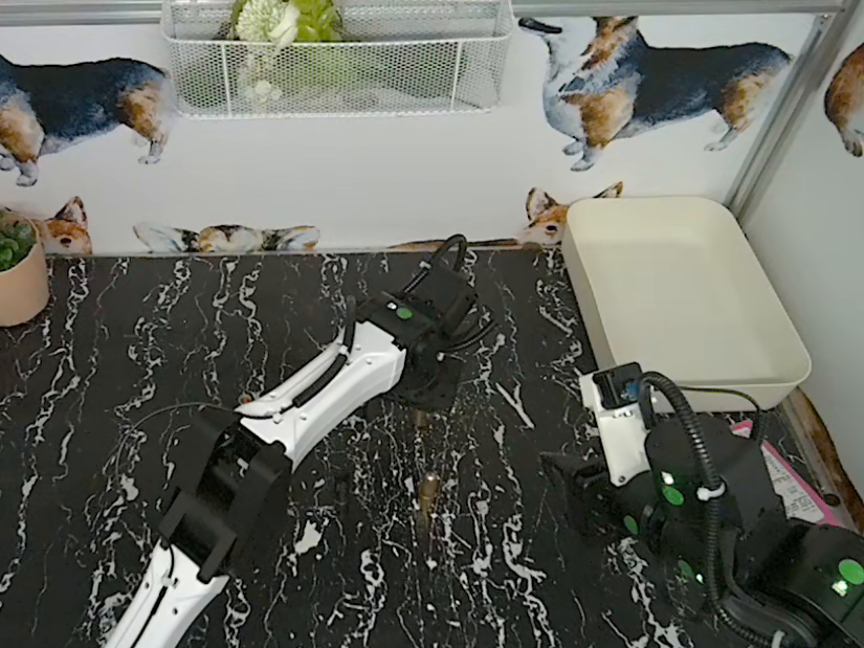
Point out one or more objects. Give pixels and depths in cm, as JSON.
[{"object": "artificial fern with white flower", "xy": [294, 2], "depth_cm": 83.4}]
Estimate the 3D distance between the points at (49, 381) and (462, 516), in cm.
58.8
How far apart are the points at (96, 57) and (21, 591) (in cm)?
66.5
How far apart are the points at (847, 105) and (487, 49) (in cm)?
46.1
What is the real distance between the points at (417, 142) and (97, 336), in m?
0.539
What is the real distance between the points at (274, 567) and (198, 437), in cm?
34.0
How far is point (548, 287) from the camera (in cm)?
120.1
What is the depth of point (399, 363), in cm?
73.9
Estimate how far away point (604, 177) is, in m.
1.177
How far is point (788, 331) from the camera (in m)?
1.046
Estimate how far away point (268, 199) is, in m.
1.220
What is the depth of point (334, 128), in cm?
111.3
